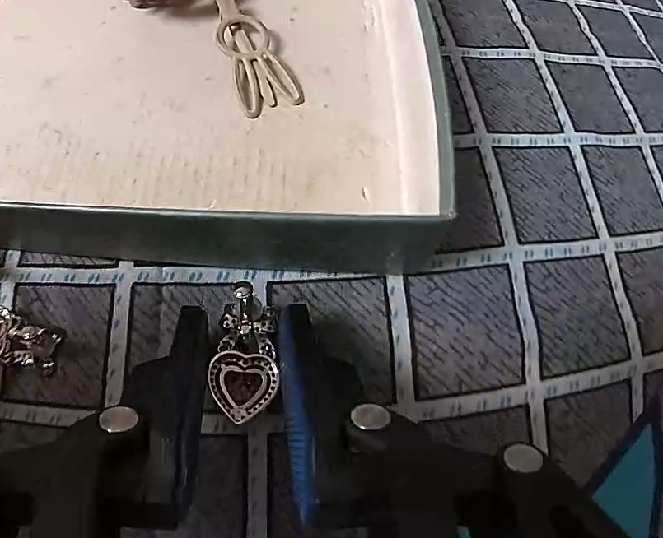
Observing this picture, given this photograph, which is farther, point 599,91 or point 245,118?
point 599,91

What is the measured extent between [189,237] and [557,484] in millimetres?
98

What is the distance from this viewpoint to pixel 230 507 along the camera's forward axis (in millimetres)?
119

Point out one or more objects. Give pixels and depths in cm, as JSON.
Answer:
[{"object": "heart-shaped brooch", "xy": [245, 379], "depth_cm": 12.8}, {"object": "beige clip", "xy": [262, 71], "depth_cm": 16.6}, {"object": "silver brooch", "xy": [19, 342], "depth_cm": 12.3}]

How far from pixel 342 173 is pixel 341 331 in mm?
49

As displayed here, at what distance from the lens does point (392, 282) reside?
14.6 centimetres

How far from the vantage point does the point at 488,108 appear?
174 millimetres

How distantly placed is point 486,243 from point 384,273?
35mm

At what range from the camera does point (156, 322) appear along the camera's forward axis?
0.134 m

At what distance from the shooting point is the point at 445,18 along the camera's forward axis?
0.191 meters

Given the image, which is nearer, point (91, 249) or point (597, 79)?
point (91, 249)

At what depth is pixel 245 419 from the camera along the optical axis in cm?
12.5

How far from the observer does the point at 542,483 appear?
72 mm

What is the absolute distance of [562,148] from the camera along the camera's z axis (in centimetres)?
17.0

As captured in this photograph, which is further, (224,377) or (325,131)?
(325,131)

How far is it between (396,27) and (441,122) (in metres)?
0.066

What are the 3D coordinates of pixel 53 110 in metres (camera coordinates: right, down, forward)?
(-0.098, -0.055, 0.154)

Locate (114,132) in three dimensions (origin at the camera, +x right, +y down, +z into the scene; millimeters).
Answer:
(-72, -45, 153)
